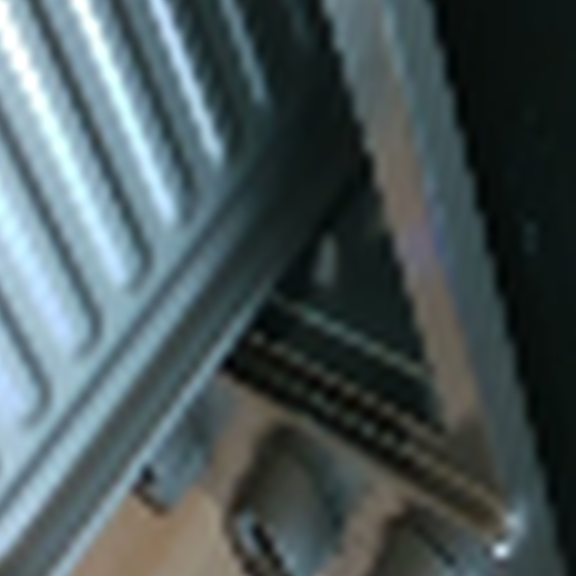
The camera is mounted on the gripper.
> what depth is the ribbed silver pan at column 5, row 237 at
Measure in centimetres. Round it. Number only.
34
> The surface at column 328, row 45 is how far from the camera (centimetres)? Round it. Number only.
41
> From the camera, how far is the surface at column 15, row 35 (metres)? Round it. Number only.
0.34
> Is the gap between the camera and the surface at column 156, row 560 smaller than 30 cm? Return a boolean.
False
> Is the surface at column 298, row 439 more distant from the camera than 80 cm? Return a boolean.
False
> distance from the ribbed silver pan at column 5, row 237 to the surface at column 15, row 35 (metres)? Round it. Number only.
0.04
